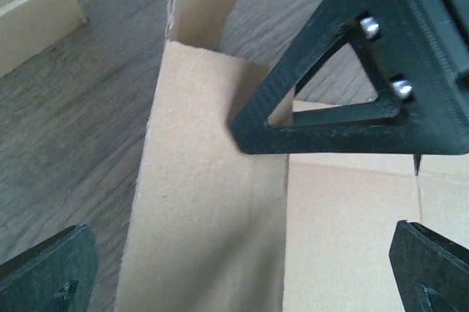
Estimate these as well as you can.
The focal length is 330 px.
To point right at the cardboard at pixel 26,25, I need to shift 19.7 cm left and 2.7 cm up.
The approach depth from the fingertips to the box at pixel 240,237 is about 2.5 cm.
For the fingertips to be even with the cardboard at pixel 26,25, the arm must advance 23.5 cm.
